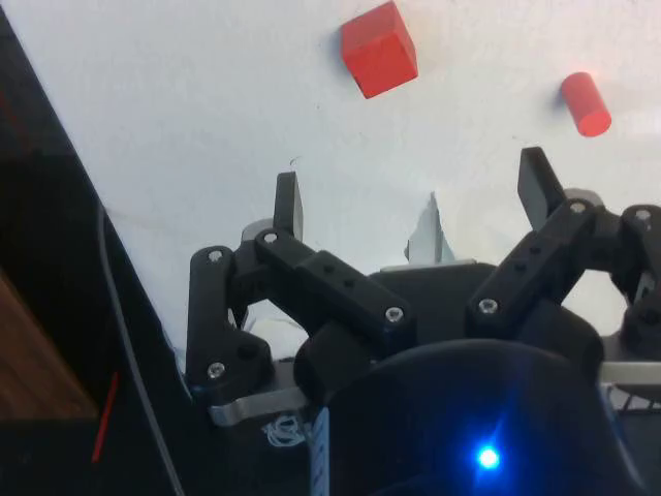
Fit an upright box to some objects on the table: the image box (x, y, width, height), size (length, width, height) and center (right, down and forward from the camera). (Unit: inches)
1. red cylinder: [561, 72, 50, 65], [1.1, 1.1, 2.3], [8.9, -5.1, 22.4] in

